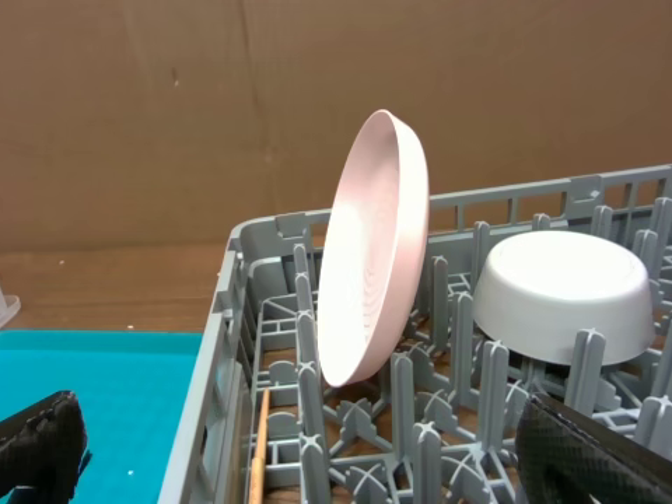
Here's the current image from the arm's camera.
Need depth of pixel (277, 184) from the camera. 24 in
What is the direct line distance between pixel (235, 70) and pixel (24, 240)? 18 in
Depth of pixel (504, 86) from the viewer? 21 in
Now find how far pixel (6, 60) is from pixel (504, 86). 25 in
